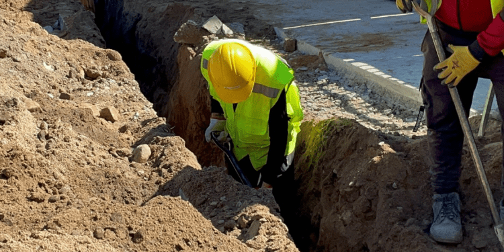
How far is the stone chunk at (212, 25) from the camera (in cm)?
744.9
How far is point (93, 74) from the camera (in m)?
5.836
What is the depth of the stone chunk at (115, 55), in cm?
621.1
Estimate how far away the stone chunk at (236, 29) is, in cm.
803.1
